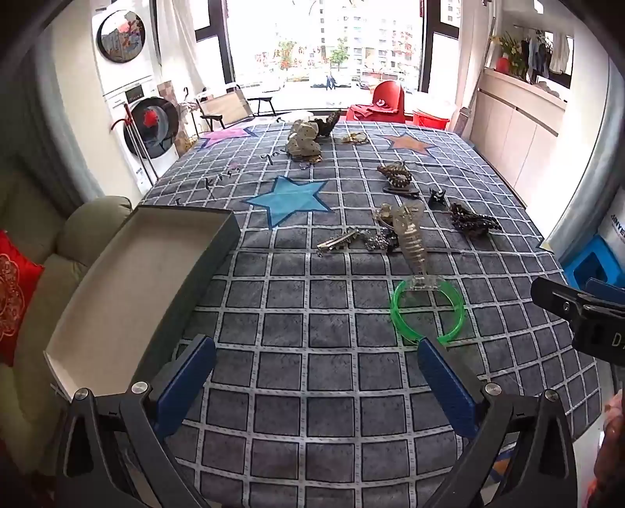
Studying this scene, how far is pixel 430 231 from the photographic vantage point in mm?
287

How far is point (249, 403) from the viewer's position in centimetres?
17.3

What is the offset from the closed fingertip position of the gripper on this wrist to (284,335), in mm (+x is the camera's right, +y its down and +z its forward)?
(-27, 27, 81)

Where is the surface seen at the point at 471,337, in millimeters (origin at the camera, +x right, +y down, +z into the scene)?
(155, 70, 195)

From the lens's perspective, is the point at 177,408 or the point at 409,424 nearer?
the point at 177,408

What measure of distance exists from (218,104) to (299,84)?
81.6cm

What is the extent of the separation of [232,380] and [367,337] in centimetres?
12.6

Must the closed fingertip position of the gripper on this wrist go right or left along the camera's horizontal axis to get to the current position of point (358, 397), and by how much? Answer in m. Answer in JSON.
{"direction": "right", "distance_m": 0.035}

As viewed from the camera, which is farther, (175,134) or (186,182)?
(175,134)

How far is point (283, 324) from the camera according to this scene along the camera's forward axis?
8.61 inches

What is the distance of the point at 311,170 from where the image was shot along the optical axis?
15.45 inches

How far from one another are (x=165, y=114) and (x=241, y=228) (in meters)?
1.815

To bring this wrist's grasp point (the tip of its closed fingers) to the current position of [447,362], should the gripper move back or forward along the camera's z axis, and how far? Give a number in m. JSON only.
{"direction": "back", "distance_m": 0.050}

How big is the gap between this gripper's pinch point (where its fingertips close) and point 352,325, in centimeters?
9.3

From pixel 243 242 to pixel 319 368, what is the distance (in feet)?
0.585

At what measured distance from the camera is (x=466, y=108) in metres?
1.438

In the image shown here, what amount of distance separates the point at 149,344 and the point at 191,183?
34.0 centimetres

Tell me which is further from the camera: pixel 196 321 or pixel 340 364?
pixel 196 321

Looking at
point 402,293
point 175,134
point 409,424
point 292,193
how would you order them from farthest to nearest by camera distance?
1. point 175,134
2. point 292,193
3. point 402,293
4. point 409,424

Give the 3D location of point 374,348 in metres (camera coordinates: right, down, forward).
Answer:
(0.052, 0.071, 0.199)

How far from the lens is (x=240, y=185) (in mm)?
378

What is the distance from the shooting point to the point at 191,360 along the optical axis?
0.084m

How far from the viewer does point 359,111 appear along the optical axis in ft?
4.721

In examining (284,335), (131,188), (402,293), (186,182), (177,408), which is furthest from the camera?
(131,188)

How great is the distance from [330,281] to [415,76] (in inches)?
92.49

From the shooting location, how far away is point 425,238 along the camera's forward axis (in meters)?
0.277

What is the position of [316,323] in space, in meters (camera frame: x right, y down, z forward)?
(0.002, 0.051, 0.218)
